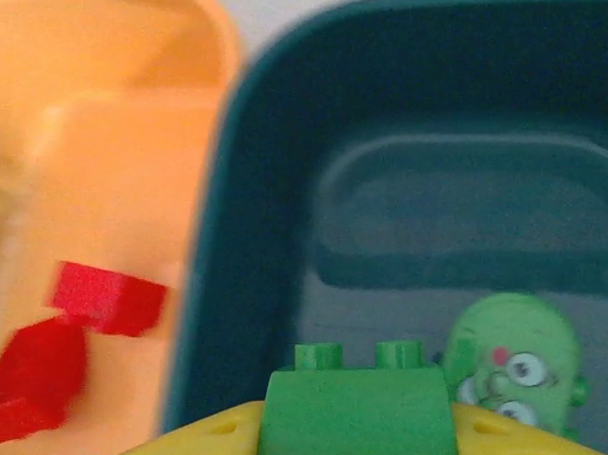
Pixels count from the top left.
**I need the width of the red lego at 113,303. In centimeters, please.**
2.4 cm.

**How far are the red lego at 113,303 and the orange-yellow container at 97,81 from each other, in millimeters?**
122 mm.

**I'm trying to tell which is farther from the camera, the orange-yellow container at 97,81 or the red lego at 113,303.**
The orange-yellow container.

